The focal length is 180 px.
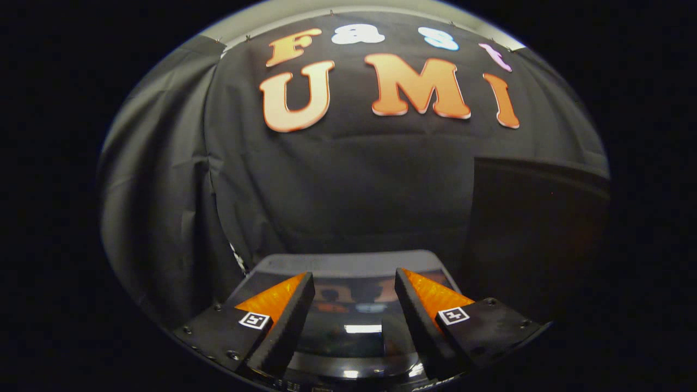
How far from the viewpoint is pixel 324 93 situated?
53.6 cm

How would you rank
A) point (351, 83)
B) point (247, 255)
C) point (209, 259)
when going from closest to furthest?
point (351, 83) < point (209, 259) < point (247, 255)

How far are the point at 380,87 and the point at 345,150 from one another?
309 millimetres

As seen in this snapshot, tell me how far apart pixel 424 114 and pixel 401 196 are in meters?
0.37

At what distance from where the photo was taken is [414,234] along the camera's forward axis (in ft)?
2.23

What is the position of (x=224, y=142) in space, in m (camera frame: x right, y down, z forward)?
(-0.583, -0.311, 0.604)

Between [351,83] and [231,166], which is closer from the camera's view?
[351,83]

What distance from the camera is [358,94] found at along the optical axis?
528 millimetres

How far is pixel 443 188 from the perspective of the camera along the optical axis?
0.61 metres

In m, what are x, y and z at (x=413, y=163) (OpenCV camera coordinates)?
(0.212, -0.163, 0.595)

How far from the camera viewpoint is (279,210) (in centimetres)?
73.7

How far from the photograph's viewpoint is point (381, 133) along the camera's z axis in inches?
22.58

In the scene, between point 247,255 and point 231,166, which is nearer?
point 231,166

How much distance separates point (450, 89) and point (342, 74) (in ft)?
1.38

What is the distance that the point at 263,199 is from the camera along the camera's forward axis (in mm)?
741

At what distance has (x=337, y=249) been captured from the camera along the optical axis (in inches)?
29.43

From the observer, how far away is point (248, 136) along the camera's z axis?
2.107 feet

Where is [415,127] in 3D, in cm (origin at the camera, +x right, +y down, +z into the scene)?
(21.8, -30.6, 55.2)

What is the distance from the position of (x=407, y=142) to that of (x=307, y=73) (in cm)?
51.7

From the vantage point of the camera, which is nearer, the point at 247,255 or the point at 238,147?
the point at 238,147

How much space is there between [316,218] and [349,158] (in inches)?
12.00

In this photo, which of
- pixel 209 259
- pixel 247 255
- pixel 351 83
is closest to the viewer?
pixel 351 83

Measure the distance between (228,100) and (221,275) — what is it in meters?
0.97
